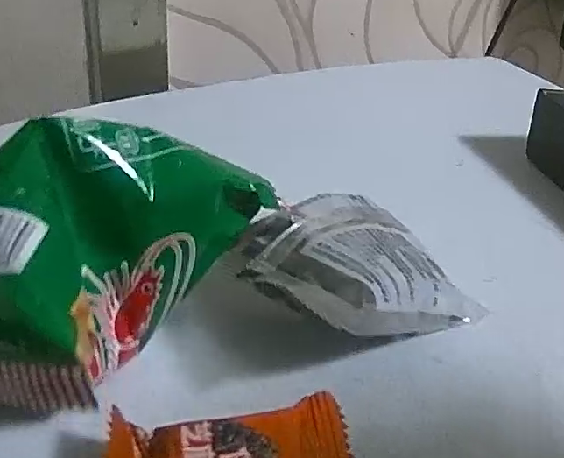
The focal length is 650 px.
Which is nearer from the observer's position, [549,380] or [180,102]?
[549,380]

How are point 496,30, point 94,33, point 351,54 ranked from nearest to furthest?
point 94,33
point 351,54
point 496,30

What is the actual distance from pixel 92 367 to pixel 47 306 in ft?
0.069

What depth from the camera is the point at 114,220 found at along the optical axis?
178mm

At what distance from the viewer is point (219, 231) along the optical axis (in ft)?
0.641

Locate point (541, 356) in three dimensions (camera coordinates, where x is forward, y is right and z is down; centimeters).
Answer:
(21.5, 9.3, 4.3)

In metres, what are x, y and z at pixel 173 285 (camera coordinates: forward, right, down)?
(0.196, -0.033, 0.017)

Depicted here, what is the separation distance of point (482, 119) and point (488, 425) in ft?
0.879

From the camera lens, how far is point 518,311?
0.237m

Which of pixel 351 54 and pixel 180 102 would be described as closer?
pixel 180 102

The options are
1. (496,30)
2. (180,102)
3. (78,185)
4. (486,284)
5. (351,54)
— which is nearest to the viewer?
(78,185)

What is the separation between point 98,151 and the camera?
172 millimetres

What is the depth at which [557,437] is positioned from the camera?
18.3 cm

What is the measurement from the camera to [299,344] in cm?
21.3

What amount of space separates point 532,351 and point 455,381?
0.037 m

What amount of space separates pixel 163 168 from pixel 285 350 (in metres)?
0.072

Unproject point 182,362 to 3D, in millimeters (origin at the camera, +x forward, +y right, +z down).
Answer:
(201, -31, 42)

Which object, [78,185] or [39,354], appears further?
[78,185]

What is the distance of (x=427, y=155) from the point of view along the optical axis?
35.2 cm

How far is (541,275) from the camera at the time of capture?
0.260 metres

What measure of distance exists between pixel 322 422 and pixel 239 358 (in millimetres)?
62

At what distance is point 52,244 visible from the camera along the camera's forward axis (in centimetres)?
14.6

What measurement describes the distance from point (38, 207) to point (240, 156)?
0.188 meters
